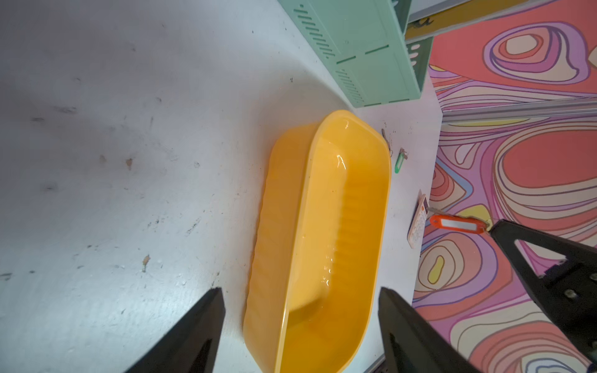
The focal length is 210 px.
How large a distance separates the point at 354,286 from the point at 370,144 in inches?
6.89

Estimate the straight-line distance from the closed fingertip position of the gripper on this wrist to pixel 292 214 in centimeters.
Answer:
7.0

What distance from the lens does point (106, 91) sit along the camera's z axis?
118 mm

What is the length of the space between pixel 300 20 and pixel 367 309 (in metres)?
0.31

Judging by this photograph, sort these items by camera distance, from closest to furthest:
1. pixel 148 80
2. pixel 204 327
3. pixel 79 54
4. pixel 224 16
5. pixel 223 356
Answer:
pixel 204 327
pixel 79 54
pixel 148 80
pixel 224 16
pixel 223 356

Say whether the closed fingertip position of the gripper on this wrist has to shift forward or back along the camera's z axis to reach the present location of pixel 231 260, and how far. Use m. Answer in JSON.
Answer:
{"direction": "forward", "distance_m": 0.092}

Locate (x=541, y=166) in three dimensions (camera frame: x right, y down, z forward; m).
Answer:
(0.709, -0.046, 0.609)

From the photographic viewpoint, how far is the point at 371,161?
264 mm

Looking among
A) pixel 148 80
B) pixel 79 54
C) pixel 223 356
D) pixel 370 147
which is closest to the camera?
pixel 79 54

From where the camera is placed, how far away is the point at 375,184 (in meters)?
0.28

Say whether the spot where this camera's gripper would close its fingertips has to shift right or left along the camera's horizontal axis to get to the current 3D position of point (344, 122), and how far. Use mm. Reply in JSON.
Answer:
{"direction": "right", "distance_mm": 40}

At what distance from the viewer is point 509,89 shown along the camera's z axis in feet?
1.96

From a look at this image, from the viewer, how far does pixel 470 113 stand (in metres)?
0.73

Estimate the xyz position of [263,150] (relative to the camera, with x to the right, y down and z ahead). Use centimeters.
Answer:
(-3.4, -2.9, 19.9)

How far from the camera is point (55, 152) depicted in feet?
0.35

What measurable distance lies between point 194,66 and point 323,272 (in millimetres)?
268

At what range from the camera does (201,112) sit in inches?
6.14

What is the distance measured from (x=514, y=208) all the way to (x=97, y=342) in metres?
0.92

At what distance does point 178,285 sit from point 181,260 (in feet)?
0.06

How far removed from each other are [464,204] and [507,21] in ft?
1.59

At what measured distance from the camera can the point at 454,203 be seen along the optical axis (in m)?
0.72

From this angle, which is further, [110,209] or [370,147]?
[370,147]

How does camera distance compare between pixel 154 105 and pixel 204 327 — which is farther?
pixel 154 105

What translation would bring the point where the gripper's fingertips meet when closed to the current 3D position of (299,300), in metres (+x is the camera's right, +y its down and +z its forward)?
(0.000, 0.087, 0.167)

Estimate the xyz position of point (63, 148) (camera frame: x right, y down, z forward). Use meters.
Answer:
(-0.123, -0.017, 0.109)

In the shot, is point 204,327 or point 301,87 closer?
point 204,327

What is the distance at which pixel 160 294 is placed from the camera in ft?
0.49
